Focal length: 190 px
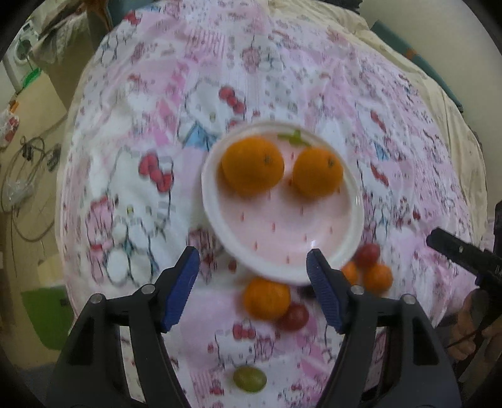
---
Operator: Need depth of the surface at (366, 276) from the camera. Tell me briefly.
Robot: Roughly 8.0 inches.
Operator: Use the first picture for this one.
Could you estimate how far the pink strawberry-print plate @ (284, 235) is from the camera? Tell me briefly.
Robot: Estimated at 8.2 inches.
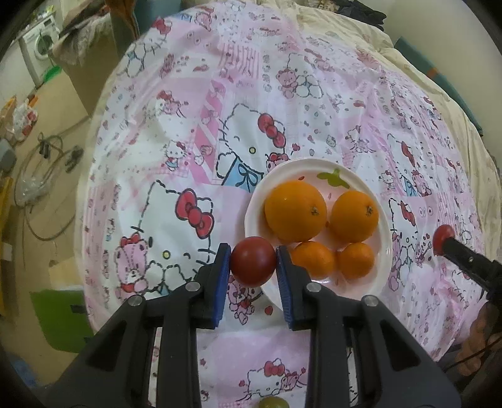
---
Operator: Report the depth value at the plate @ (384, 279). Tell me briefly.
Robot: Roughly 7.2 inches from the viewpoint.
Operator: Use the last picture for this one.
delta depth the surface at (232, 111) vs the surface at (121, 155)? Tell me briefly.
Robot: Roughly 1.9 inches.
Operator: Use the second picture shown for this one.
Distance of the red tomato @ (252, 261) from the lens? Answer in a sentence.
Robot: It's 4.2 inches away.
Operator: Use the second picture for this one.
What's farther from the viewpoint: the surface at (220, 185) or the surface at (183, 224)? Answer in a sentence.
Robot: The surface at (220, 185) is more distant.
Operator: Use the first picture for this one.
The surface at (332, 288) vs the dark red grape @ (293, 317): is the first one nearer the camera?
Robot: Yes
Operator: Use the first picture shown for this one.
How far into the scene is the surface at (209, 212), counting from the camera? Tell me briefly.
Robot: Somewhere near 6.7 inches.
